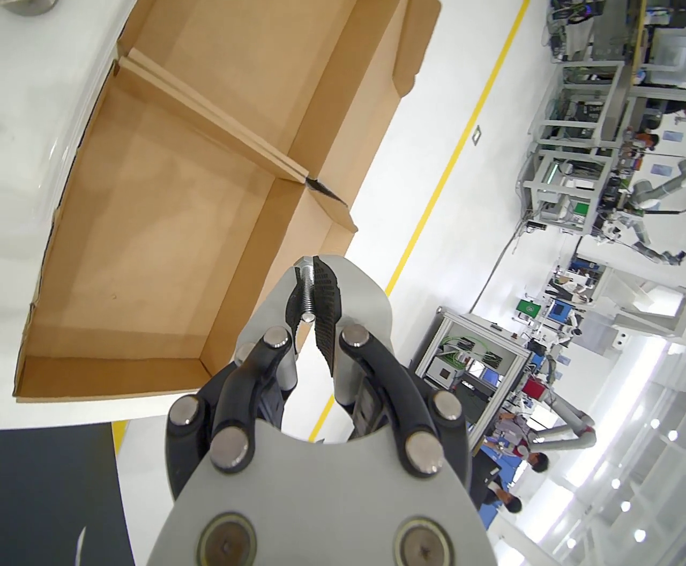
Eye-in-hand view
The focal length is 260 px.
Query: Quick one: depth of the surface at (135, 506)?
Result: The surface at (135, 506) appears at a camera distance of 1.25 metres.
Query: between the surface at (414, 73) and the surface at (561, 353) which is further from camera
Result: Of the surface at (414, 73) and the surface at (561, 353), the one with the larger depth is the surface at (561, 353).
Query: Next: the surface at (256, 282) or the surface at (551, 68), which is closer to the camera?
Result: Between the surface at (256, 282) and the surface at (551, 68), the lens is nearest to the surface at (256, 282).
